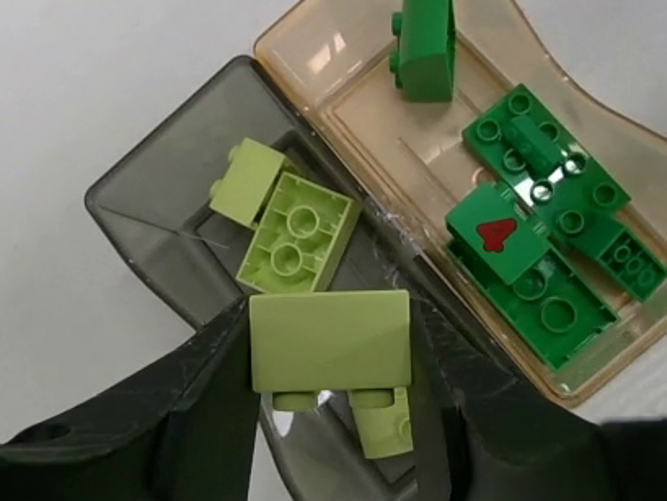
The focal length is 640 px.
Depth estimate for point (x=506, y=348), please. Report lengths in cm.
19.2

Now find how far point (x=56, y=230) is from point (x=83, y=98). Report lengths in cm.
6.6

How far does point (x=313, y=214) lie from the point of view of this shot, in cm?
24.5

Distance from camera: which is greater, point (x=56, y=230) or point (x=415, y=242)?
point (x=56, y=230)

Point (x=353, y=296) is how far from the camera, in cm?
12.6

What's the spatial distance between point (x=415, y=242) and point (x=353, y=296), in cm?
9.8

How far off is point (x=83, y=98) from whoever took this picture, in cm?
31.4

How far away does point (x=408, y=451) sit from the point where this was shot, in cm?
23.8

